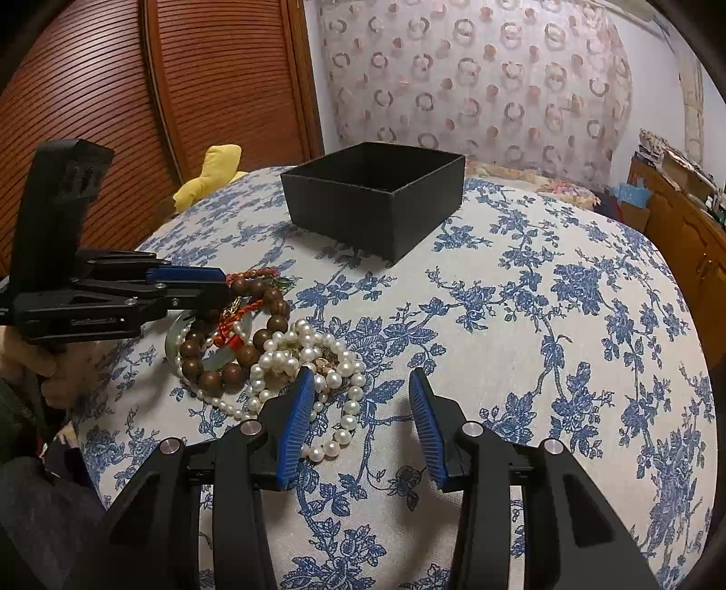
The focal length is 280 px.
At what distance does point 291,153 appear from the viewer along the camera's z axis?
1.183m

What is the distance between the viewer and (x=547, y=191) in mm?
934

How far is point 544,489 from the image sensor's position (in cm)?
5.0

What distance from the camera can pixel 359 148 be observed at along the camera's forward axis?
0.945 feet

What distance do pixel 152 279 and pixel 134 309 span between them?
0.053 m

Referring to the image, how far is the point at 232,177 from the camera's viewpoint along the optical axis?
651 mm

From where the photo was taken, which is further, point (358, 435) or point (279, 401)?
point (358, 435)

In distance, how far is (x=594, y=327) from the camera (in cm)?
14.3

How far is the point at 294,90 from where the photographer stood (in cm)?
102.1

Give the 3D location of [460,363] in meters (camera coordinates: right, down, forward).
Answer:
(0.054, 0.031, 0.143)

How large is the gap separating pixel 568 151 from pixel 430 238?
6.725 feet

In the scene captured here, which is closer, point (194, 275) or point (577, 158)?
point (194, 275)

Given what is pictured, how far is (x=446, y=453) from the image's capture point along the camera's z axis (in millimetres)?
69

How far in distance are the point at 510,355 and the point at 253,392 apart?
14.2 centimetres

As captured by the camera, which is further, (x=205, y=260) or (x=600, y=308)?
(x=205, y=260)

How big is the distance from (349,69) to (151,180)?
1.814m

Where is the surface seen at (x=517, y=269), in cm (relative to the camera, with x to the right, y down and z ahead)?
(12.0, -2.8, 19.2)

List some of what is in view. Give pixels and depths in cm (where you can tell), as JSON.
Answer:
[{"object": "white pearl necklace", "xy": [309, 350]}, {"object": "yellow cloth", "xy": [213, 173], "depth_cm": 58.9}, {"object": "pale glass bangle", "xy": [175, 331]}, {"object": "red cord bracelet", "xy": [254, 273]}, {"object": "slatted wooden door", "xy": [91, 114]}, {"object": "open black box", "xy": [377, 200], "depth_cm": 17.9}]
